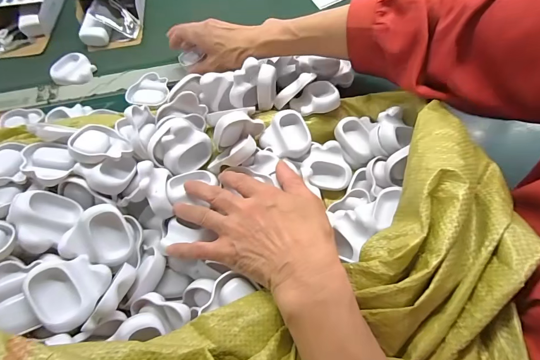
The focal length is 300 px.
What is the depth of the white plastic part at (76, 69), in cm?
48.8
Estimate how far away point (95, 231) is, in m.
0.291
